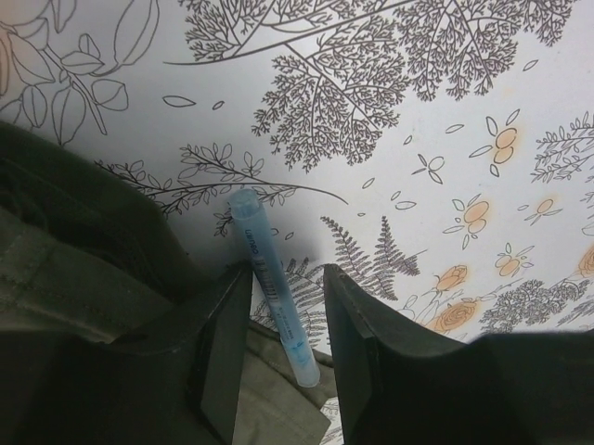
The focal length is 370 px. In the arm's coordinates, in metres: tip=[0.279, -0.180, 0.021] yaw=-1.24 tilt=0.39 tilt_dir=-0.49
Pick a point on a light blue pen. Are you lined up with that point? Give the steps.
Light blue pen: at (248, 213)
Where the gripper would land: (285, 268)
Offset right in the picture ≈ -0.014 m
Offset up in the picture ≈ 0.029 m
Picture right, in the arm's axes = (cos(yaw), sin(yaw)) = (cos(-1.24), sin(-1.24)) = (0.325, -0.946)
Picture up, in the arm's axes = (-sin(yaw), cos(yaw)) = (0.946, 0.325)
Move = offset right × picture right + offset up × picture up = -0.014 × (0.325, -0.946) + 0.029 × (0.946, 0.325) = (0.023, 0.023) m
Goal = tip + move = (0.279, -0.180) + (0.023, 0.023) = (0.302, -0.157) m
Length of the move = √(0.023² + 0.023²) = 0.033 m
Lined up (within 0.02 m)? 0.033 ≥ 0.02, so no
